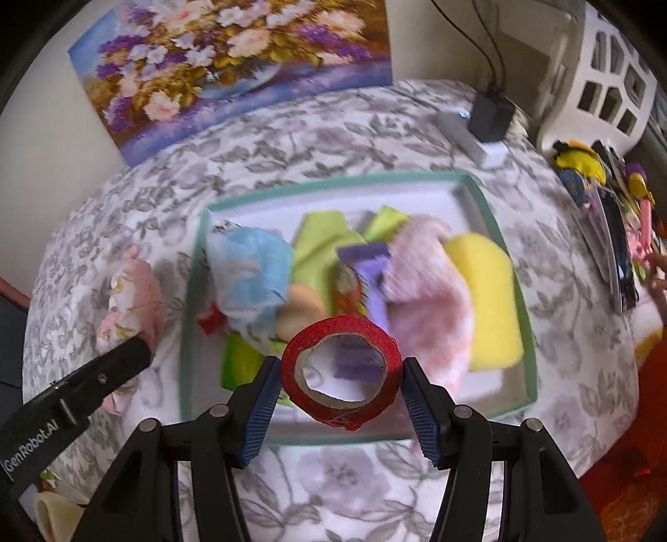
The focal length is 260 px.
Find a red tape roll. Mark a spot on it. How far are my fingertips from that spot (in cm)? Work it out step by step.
Where the fingertips would meet: at (340, 364), depth ≈ 12.9 cm
Red tape roll: at (353, 416), depth ≈ 10.9 cm
Forward = object depth - fingertip depth = 10.9 - 12.9 = -2.0 cm
Right of the fingertips ≈ 0.6 cm
Down from the fingertips ≈ 2.0 cm
Straight-line distance = √(forward² + right² + down²) = √((-2.0)² + 0.6² + 2.0²) = 2.9 cm
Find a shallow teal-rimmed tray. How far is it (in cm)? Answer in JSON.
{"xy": [452, 196], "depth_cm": 25.1}
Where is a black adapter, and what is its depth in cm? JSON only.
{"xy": [492, 114], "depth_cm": 20.3}
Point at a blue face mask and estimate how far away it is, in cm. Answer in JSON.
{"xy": [249, 260], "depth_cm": 18.4}
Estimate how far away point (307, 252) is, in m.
0.23
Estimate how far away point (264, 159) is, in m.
0.31
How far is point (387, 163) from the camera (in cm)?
28.1
